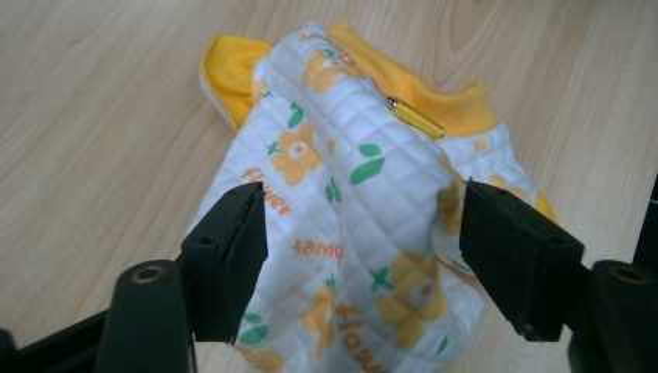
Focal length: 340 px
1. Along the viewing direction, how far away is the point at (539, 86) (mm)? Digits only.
204
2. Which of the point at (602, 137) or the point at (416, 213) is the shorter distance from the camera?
point at (416, 213)
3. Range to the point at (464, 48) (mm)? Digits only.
211
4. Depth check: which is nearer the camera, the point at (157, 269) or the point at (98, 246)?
point at (157, 269)
